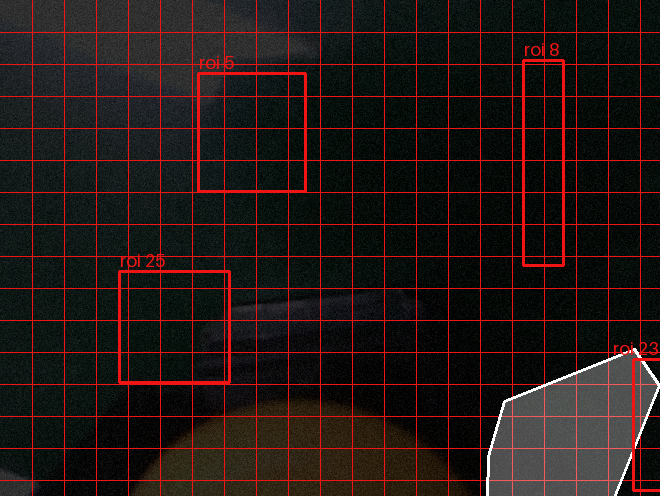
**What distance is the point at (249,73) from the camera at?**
It's about 6.0 inches away.

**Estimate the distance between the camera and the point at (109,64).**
That's 6.0 inches.

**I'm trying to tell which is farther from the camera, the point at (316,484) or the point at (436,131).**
The more distant is the point at (436,131).

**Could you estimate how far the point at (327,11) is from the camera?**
Depth: 5.9 inches.

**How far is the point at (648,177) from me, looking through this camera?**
It's roughly 6.1 inches from the lens.

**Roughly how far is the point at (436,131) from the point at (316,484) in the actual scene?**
It comes to 3.4 inches.

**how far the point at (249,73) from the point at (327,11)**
Estimated: 0.7 inches.

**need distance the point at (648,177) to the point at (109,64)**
Roughly 3.8 inches.

